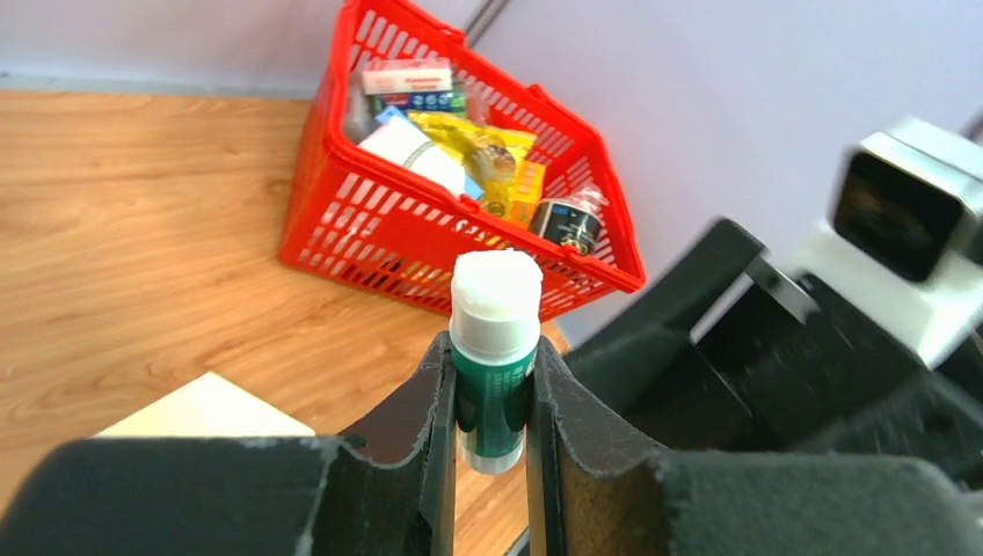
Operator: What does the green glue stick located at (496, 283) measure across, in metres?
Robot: 0.018 metres
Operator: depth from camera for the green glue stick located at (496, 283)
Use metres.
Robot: 0.096 metres
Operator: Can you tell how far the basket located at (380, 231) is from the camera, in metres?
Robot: 0.552 metres
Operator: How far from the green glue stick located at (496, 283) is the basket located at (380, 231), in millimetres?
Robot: 478 millimetres
